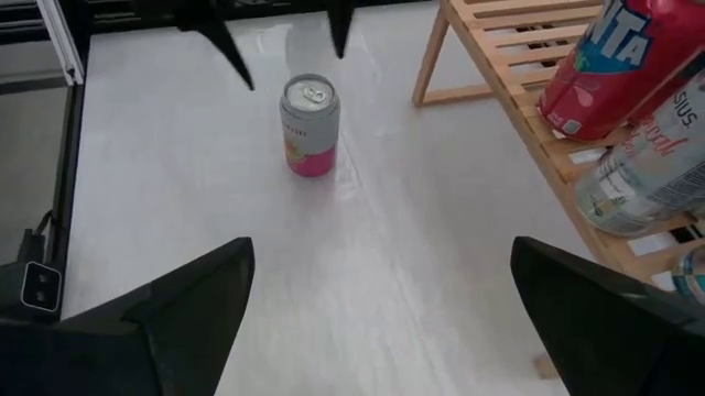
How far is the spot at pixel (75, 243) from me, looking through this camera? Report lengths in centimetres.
39.6 cm

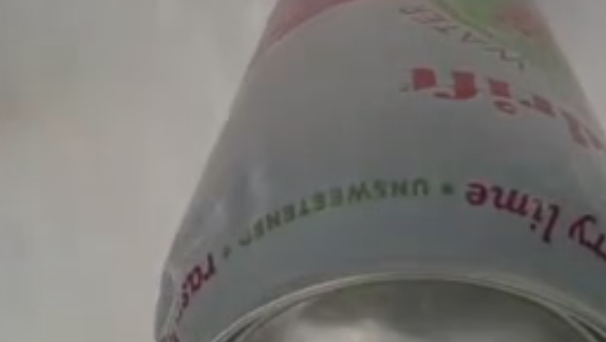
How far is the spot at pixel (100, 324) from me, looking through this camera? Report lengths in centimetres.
28.0 cm

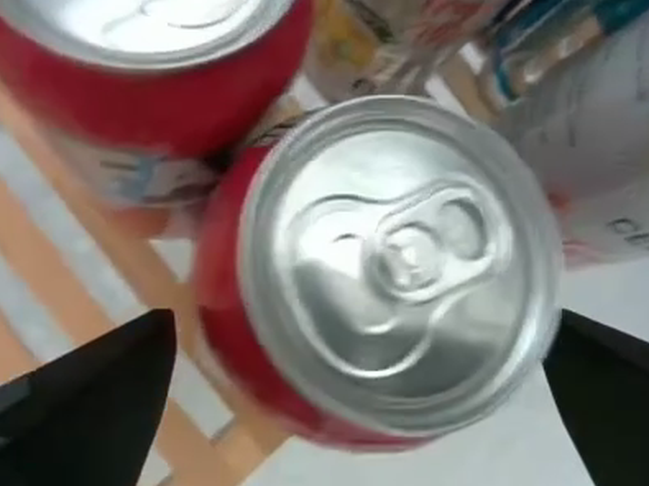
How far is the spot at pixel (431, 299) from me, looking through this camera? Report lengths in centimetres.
7.8 cm

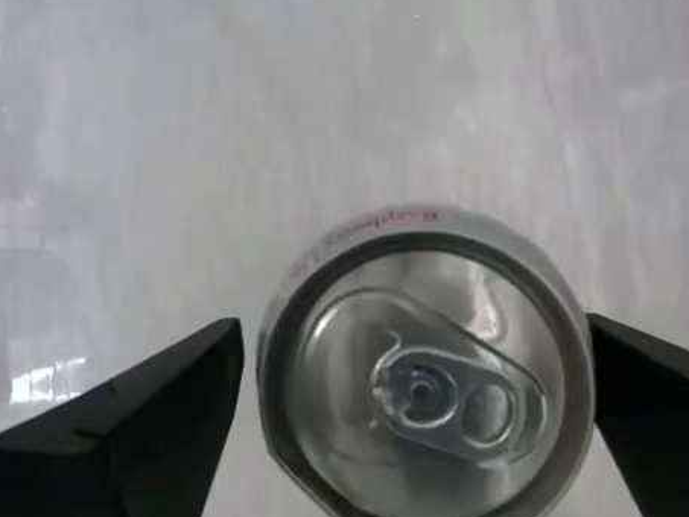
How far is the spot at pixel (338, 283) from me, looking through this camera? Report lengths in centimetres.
9.0 cm

